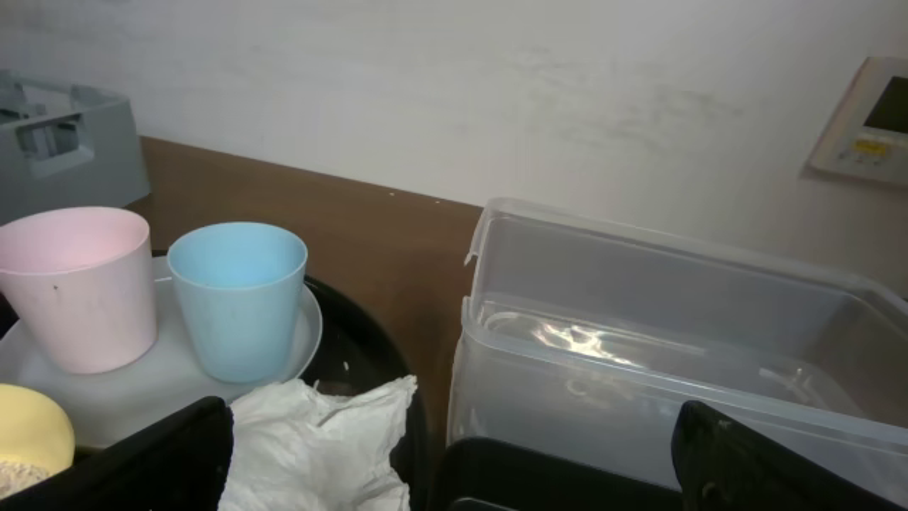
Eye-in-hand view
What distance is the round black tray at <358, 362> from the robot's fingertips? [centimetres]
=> The fingertips are 25.4 centimetres from the round black tray at <358, 362>.
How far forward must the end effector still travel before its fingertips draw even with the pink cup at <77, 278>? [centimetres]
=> 13.7 centimetres in the pointing direction.
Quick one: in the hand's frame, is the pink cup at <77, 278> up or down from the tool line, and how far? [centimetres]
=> The gripper's vertical error to the pink cup at <77, 278>, expressed in its own frame, is 3.9 centimetres down.
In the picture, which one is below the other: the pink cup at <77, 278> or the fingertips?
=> The fingertips appear below the pink cup at <77, 278> in the picture.
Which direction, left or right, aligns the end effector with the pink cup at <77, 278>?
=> The answer is left.
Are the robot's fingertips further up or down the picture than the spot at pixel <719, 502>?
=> The robot's fingertips are further up in the picture.
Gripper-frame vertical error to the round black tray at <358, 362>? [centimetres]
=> For the arm to point straight at the round black tray at <358, 362>, its up/down shift in the gripper's frame is 14.0 centimetres down.
